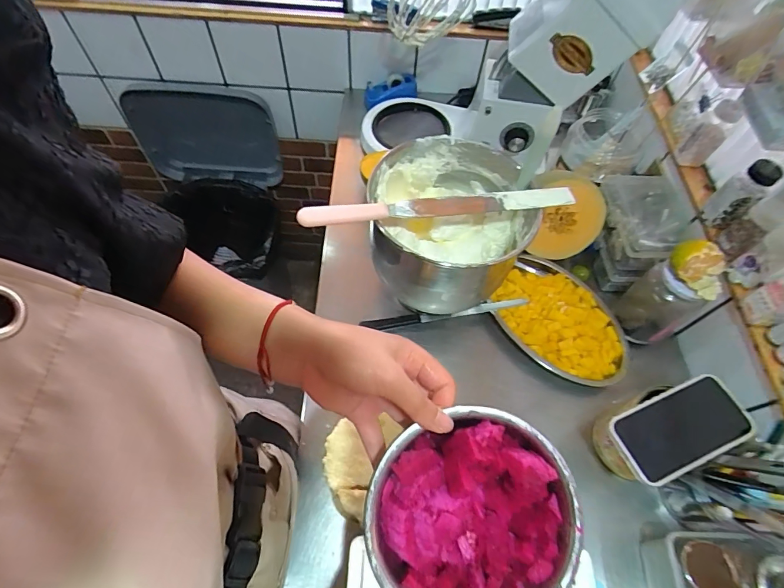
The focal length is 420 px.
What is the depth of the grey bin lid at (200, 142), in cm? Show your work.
Endpoints: (129, 128), (278, 140)
True size ≈ 40.0 cm
Apparent size = √((278 − 129)² + (140 − 128)²) = 149 px
Distance = focal length × true size / apparent size = 420 × 40.0 / 149 = 112.8 cm
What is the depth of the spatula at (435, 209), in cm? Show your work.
Endpoints: (296, 217), (575, 197)
True size ≈ 35.5 cm
Apparent size = √((575 − 296)² + (217 − 197)²) = 280 px
Distance = focal length × true size / apparent size = 420 × 35.5 / 280 = 53.2 cm
